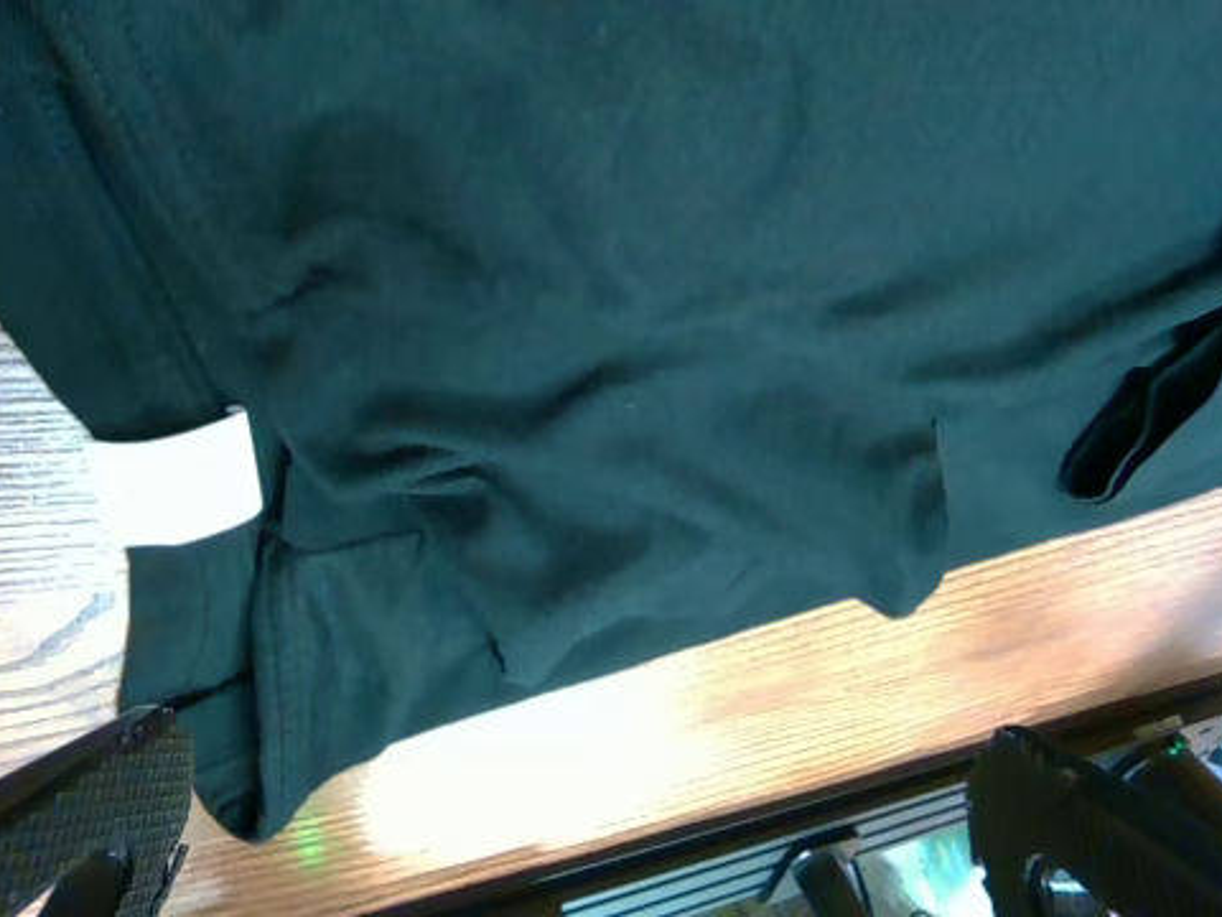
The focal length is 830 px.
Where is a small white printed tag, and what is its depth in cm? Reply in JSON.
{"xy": [179, 482], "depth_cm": 18.6}
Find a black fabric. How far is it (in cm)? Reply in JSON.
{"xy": [670, 291], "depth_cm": 20.4}
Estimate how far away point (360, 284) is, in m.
0.177
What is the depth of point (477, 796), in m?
0.319
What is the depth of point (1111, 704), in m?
0.526
